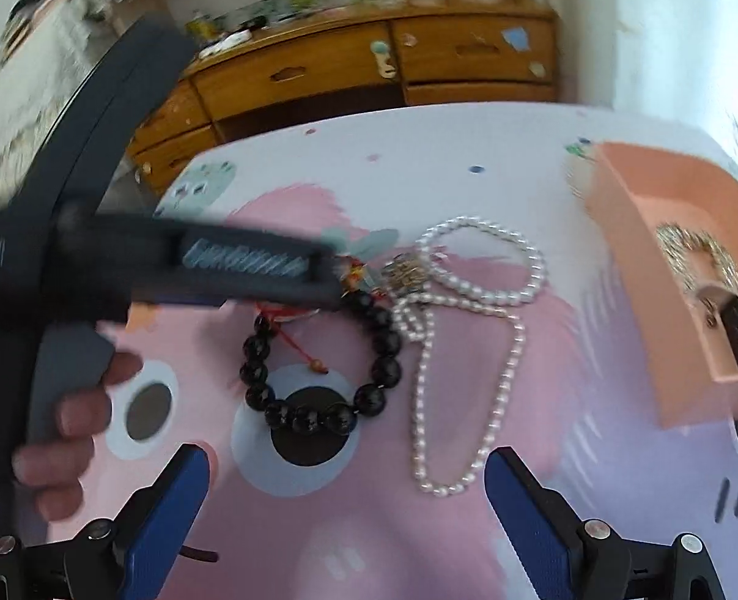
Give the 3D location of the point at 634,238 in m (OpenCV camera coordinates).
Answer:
(0.163, -0.042, 0.187)

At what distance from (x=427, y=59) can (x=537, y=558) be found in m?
0.88

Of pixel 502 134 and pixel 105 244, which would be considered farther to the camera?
pixel 502 134

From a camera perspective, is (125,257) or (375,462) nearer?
(125,257)

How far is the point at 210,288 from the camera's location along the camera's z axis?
0.374 ft

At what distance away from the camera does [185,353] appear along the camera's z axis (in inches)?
9.41

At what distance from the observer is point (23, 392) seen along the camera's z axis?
0.08 metres

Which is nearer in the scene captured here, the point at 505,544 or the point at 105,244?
the point at 105,244

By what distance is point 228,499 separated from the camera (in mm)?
170

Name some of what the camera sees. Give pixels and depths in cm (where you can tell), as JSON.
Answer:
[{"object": "open pink box", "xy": [631, 226], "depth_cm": 18.9}, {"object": "glittery chain", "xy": [699, 244]}]

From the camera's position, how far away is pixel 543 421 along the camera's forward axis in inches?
6.45

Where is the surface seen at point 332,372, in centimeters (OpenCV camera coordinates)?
(-2.0, 4.0, 20.6)

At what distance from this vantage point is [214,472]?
0.18 metres

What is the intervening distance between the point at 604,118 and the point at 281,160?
1.218 ft

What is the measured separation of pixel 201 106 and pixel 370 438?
1.01 meters

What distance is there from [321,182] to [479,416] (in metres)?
0.25

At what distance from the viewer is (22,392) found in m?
0.08

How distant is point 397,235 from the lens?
26.5cm
